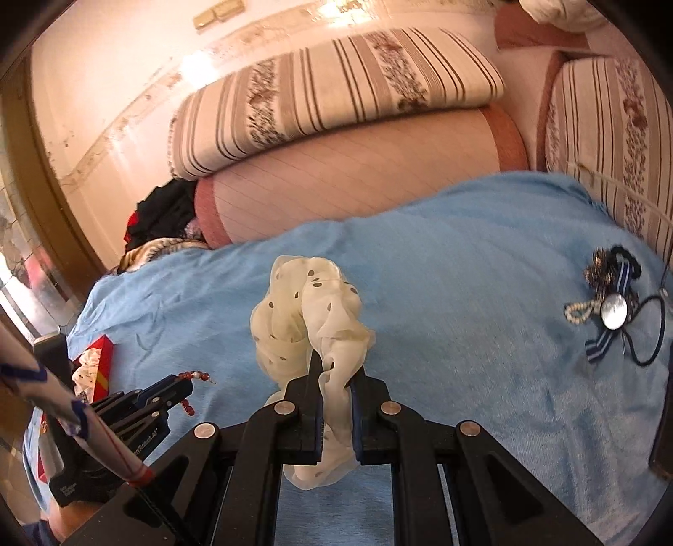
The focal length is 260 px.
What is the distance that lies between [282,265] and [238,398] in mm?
167

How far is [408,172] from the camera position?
1.476 feet

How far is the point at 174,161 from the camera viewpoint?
451 mm

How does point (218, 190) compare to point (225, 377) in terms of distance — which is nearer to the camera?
point (225, 377)

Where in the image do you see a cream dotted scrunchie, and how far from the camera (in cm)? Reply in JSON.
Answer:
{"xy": [307, 311], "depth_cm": 12.3}

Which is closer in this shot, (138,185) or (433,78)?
(433,78)

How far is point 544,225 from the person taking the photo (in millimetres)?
278

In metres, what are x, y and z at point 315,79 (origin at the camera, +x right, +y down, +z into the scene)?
(-0.033, -0.412, 0.378)

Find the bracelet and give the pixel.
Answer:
[205,376]

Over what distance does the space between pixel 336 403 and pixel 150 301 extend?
53.8 cm

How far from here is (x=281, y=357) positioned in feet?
0.423

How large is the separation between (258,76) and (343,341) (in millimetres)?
621

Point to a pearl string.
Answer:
(593, 306)

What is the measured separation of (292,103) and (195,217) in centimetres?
41.7

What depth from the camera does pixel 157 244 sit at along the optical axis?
59.3 centimetres

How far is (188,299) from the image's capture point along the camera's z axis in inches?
15.72

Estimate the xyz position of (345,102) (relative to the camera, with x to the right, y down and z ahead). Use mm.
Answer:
(23, -328, 363)

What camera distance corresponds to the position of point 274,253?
0.446m

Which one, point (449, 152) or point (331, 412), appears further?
point (449, 152)

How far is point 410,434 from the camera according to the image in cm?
6.3
